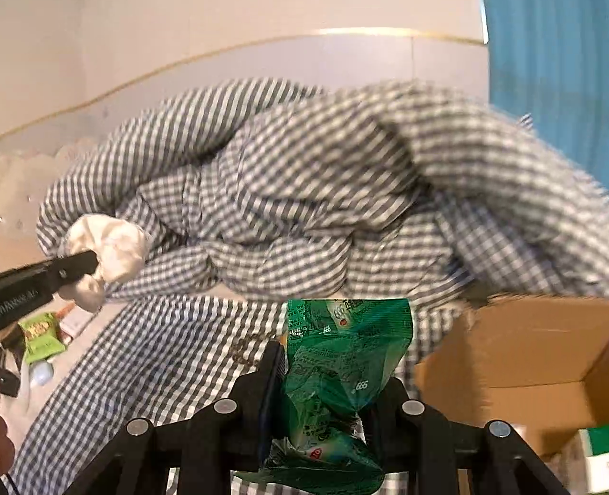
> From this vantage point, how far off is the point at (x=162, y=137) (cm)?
44.1
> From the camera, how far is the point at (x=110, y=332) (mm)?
461
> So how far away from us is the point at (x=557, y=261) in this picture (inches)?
9.3
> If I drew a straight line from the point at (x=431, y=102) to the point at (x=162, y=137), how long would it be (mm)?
417
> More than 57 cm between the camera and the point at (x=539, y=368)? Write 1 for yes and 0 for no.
0
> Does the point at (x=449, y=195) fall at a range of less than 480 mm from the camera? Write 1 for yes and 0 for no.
1
